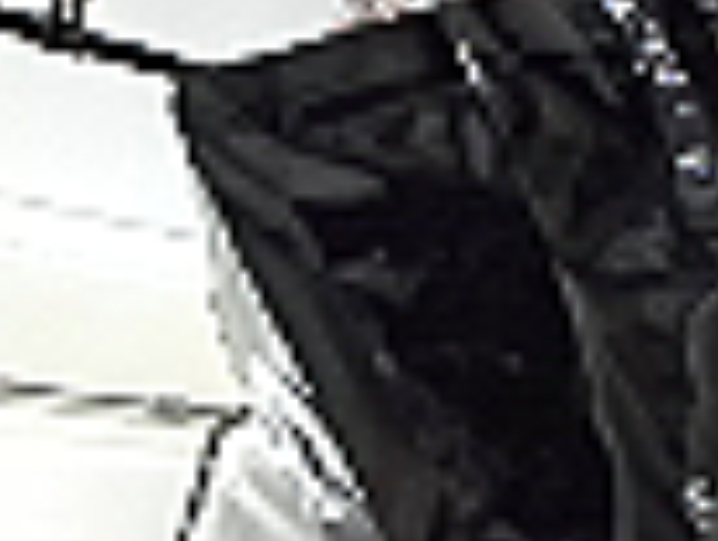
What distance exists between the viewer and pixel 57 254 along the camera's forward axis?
1.966 metres

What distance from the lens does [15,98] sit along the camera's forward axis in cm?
165.8

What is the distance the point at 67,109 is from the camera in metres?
1.677

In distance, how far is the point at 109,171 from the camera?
179.3 cm

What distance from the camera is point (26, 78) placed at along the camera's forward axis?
5.320 ft

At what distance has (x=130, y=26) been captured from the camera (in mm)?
1546

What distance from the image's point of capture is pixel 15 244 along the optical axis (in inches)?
76.24

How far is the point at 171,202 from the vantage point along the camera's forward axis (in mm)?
1870

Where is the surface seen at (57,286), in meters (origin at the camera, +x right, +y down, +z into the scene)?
(-0.615, 0.036, 2.045)
